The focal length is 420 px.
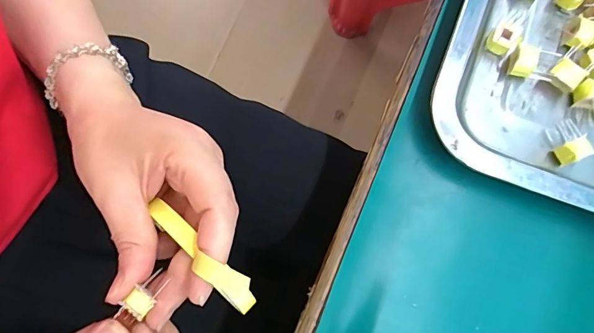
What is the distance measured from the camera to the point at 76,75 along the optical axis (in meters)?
0.248

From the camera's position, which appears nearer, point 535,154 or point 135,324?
point 135,324

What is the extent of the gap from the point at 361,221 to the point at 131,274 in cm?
12.3

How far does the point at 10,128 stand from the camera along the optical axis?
0.247 meters

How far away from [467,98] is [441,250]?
0.091m

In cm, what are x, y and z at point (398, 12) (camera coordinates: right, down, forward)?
(24.3, -36.9, 100.1)

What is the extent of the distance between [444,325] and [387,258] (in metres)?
0.044

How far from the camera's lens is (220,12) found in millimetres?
1016

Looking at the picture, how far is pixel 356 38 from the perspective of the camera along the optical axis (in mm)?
1026

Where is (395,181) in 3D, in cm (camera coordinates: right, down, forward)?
(5.6, 0.9, 23.8)

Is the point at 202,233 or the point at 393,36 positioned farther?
the point at 393,36

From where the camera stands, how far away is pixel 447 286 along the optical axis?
0.223 m

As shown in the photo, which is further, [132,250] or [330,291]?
[330,291]

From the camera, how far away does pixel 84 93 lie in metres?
0.242

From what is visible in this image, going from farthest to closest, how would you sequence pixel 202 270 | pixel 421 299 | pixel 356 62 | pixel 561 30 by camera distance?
pixel 356 62 > pixel 561 30 > pixel 421 299 > pixel 202 270

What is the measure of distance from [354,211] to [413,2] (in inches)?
33.95

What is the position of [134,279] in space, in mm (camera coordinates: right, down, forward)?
(-77, 53, 198)

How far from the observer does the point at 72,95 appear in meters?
0.244

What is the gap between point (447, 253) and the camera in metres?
0.225

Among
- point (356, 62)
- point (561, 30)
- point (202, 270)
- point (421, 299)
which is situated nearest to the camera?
point (202, 270)

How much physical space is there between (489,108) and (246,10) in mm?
886

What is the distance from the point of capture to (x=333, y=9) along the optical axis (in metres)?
1.010
